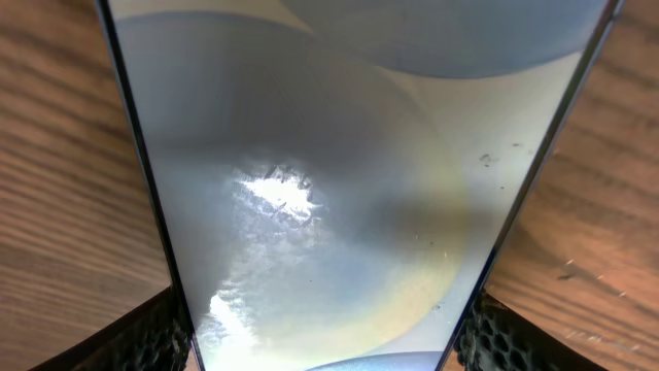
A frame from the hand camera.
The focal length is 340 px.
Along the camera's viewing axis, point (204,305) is 8cm out.
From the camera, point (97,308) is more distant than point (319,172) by 4cm.
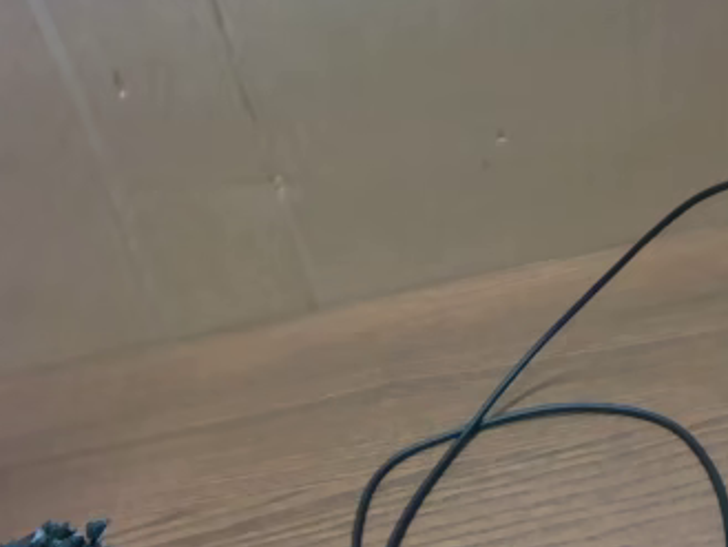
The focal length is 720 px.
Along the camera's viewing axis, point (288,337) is 63cm out.
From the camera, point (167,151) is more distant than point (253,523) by 22cm.
